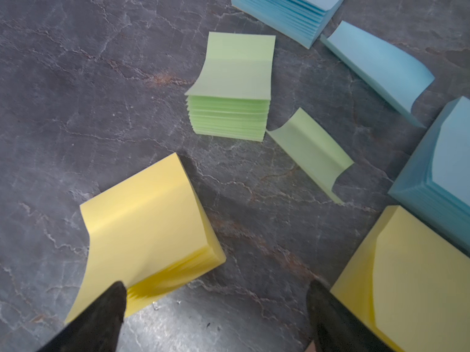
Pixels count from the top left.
**Question:** Horizontally speaking, does the curled yellow page at x=154, y=209 need to move left or right to be in the middle of the image?
**Answer:** right

**Question:** Getting the thin green page at x=303, y=139 to the curled yellow page at x=154, y=209 means moving it which way on screen, right or left?
**Answer:** left

**Question:** Image-space vertical direction of the thin green page at x=303, y=139 relative to the curled yellow page at x=154, y=209: up or down?
**Answer:** up

